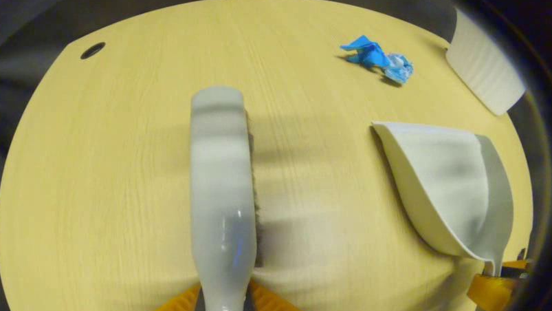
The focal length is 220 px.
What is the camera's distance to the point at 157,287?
12.3cm

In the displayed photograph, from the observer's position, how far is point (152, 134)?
186 millimetres

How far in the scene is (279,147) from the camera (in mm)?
193

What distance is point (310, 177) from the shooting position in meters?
0.183

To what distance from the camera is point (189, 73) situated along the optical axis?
22.7cm

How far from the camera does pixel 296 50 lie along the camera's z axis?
0.264 meters

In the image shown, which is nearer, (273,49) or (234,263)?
(234,263)

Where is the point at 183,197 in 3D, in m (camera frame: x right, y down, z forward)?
(-0.074, 0.037, 0.161)

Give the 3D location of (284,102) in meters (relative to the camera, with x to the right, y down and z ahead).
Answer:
(0.010, -0.060, 0.217)

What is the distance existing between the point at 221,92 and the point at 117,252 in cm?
17.3

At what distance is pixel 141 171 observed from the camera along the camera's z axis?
0.167 m

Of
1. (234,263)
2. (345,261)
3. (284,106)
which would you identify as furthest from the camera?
(284,106)

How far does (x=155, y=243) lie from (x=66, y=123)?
0.732 feet

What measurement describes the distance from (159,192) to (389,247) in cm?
20.8

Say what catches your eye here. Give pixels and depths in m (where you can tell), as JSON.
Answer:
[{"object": "dustpan", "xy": [448, 184]}, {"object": "blue trash", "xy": [376, 58], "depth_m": 0.244}, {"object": "desk", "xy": [91, 177], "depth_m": 0.159}, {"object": "white bin", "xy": [482, 70]}, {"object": "broom", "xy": [222, 190], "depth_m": 0.120}]

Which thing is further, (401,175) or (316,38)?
(316,38)

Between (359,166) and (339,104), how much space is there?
0.254 feet

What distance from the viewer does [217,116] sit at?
0.469ft
